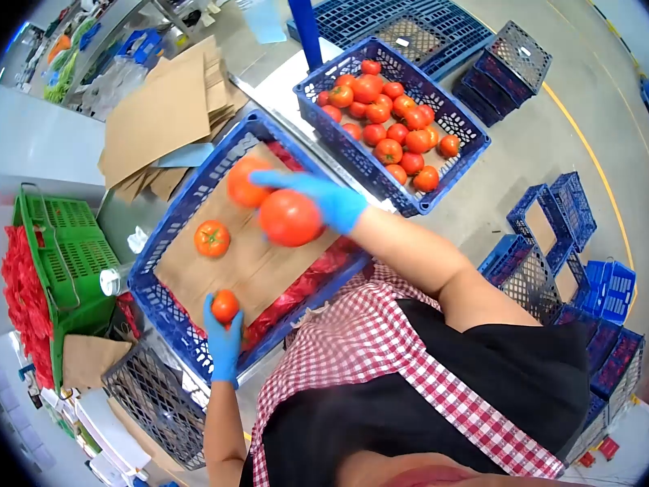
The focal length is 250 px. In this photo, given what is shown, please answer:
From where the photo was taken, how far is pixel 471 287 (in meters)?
0.245

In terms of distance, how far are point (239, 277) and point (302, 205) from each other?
301 millimetres

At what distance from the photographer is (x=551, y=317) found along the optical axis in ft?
3.279

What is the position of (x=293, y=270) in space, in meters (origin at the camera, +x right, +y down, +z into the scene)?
(-0.063, 0.053, 0.499)

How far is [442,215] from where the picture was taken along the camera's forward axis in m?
1.349

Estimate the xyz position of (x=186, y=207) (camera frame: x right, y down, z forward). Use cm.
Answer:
(-29.4, -7.4, 46.7)

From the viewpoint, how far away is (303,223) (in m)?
0.286

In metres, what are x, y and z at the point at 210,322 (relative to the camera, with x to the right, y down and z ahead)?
(-0.232, 0.157, 0.448)

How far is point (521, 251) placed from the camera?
1.107 metres

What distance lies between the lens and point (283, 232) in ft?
0.949

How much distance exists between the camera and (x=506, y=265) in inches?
44.47

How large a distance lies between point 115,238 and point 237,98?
0.595m

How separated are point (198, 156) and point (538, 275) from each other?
1.592 m

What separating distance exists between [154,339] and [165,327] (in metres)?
0.309

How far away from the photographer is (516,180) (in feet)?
4.139

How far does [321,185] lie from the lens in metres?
0.308
